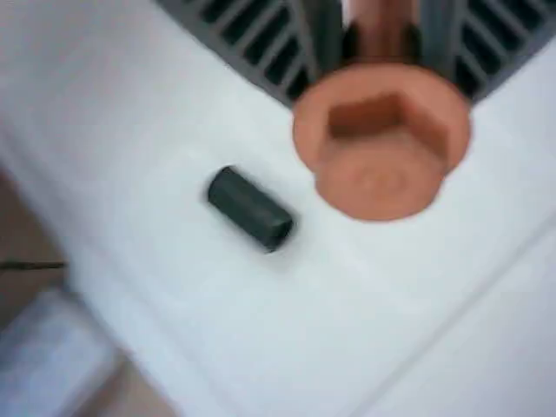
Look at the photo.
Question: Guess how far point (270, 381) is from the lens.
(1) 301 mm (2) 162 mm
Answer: 1

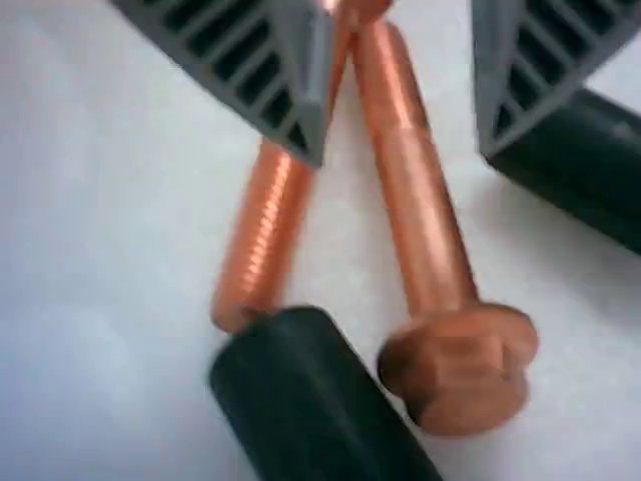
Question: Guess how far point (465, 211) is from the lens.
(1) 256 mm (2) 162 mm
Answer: 2

